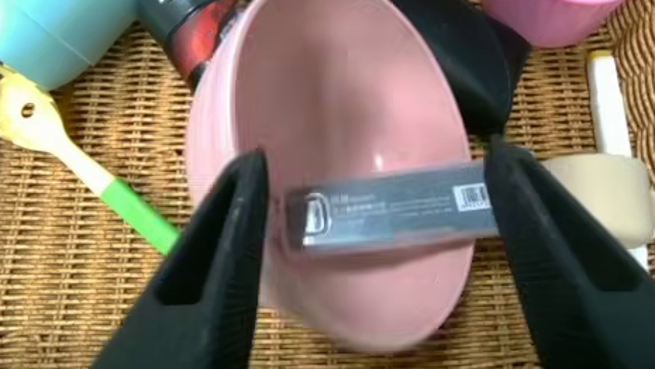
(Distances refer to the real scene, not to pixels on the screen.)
<question>What's the as-the-crow-flies distance from pixel x=99, y=148 to pixel x=27, y=193? No need to be exact.</question>
<answer>5cm</answer>
<question>How far from the camera would you say the pink round bowl at x=348, y=106 is? No need to be exact.</question>
<answer>23cm</answer>
<question>I want to know how far pixel x=628, y=227 is from the camera. No need to be exact.</question>
<answer>21cm</answer>
<question>Can you tell me whether pixel x=404, y=180 or pixel x=99, y=148 is closer to the camera?</question>
<answer>Pixel x=404, y=180</answer>
<question>how far away is pixel x=441, y=58 from the camera in this shot
No need to be exact.</question>
<answer>24cm</answer>
<question>distance from camera to pixel x=37, y=107? No need to be exact.</question>
<answer>25cm</answer>
